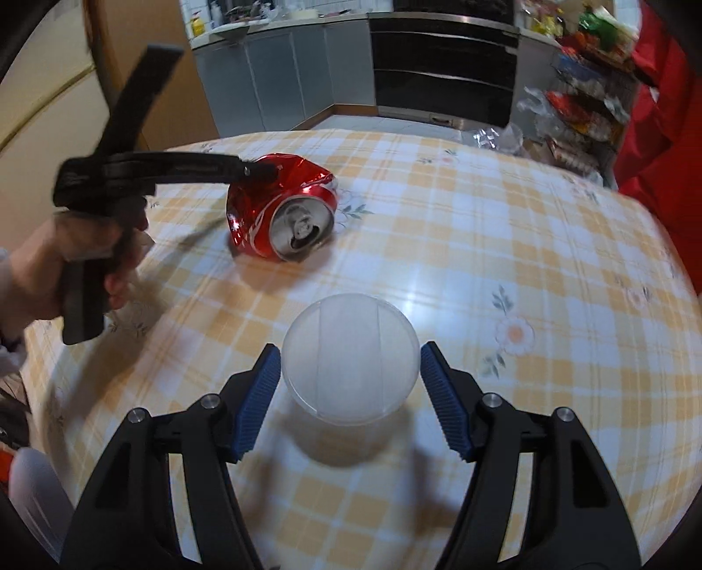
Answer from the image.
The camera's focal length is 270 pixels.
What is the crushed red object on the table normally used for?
Holding a beverage

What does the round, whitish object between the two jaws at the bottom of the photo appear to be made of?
It appears to be made of translucent plastic.

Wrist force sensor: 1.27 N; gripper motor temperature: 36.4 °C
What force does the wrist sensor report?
The wrist sensor reports a force of 1.27 N.

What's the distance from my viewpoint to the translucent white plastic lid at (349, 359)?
About 11.6 cm.

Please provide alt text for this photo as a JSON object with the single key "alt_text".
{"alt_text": "A gripper holds a round, whitish object above a table with a yellow checked, floral covering, while a hand holds a black tool against a crushed red can in a kitchen."}

